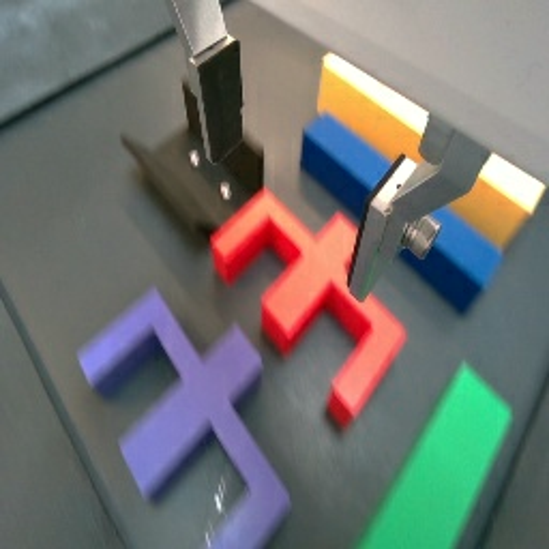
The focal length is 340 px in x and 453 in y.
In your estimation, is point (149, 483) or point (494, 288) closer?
point (149, 483)

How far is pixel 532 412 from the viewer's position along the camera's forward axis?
10.33 inches

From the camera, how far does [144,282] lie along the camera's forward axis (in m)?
0.30

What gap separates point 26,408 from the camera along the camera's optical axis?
0.23m

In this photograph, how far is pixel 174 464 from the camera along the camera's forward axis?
216 mm

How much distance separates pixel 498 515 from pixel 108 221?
0.37 m

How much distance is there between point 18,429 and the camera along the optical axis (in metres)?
0.22

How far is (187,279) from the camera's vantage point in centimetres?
30.7

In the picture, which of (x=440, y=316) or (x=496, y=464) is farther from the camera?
(x=440, y=316)

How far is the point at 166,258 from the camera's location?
0.32 m

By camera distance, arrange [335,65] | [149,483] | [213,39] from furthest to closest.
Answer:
[335,65]
[149,483]
[213,39]

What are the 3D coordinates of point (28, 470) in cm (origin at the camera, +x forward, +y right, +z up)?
(21.1, -15.2, -9.4)

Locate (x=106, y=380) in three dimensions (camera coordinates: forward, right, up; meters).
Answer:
(0.246, -0.120, -0.059)

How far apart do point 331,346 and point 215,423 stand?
0.11m

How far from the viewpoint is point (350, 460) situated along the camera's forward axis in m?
0.24

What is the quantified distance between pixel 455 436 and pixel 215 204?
253mm

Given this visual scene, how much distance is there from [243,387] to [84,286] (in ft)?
0.55

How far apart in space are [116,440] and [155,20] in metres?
0.42

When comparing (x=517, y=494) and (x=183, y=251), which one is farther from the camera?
(x=183, y=251)

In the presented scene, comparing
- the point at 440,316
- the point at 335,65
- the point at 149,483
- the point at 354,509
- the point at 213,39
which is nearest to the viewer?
the point at 213,39

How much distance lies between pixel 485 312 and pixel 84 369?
33.6 centimetres

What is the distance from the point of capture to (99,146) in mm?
378

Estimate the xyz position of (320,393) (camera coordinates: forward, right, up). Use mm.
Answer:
(266, 42, -71)
